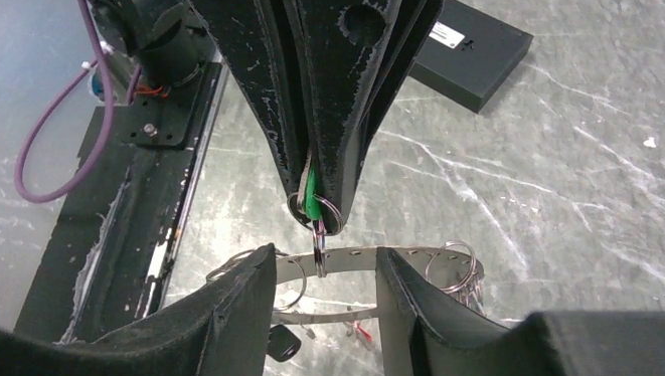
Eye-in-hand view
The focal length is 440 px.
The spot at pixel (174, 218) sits 42.3 centimeters from the camera.
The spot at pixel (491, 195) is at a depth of 39.9 centimeters.
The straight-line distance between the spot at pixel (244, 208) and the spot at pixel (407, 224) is 15.5 centimeters.
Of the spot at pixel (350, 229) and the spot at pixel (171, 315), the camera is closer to the spot at pixel (171, 315).
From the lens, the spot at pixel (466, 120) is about 44.0 centimeters away.
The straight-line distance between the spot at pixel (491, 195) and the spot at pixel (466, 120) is 8.6 centimeters.
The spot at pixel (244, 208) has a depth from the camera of 42.0 centimeters.
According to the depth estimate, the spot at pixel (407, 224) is 39.5 centimeters from the camera.
